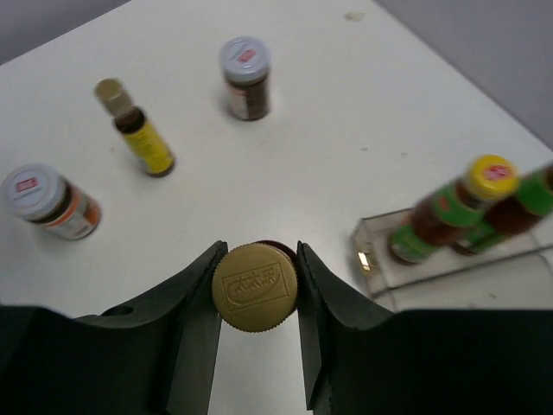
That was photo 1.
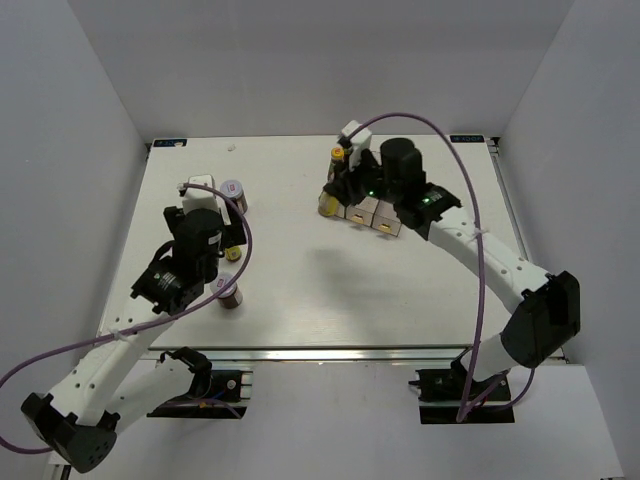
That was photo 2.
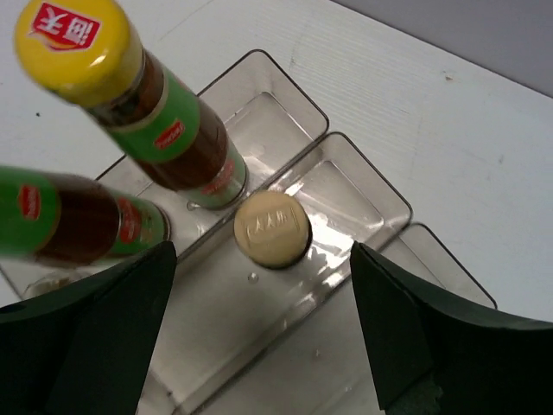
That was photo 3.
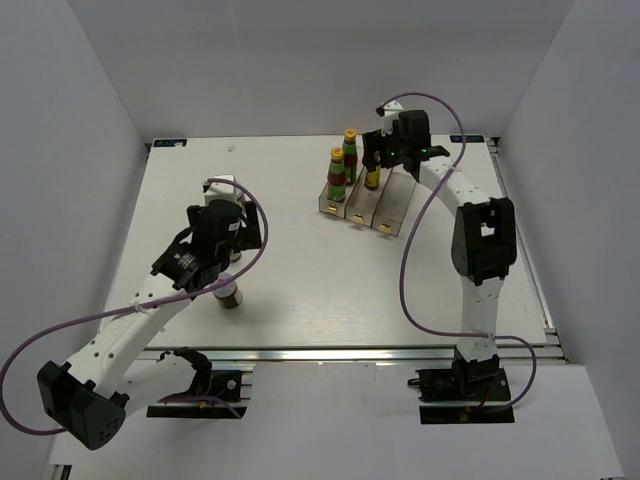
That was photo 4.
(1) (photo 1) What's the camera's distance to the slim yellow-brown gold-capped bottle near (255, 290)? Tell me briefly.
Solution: Approximately 10.7 cm.
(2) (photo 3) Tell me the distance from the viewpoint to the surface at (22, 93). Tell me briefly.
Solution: That's 29.8 cm.
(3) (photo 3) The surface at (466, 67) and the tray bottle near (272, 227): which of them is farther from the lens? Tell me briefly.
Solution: Farther: the surface at (466, 67)
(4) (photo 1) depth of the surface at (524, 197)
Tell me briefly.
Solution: It's 29.4 cm away.
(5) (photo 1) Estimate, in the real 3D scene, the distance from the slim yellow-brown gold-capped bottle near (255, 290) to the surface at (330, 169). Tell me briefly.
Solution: ~37.2 cm
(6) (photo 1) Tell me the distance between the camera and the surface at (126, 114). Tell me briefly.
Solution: Roughly 34.8 cm from the viewpoint.
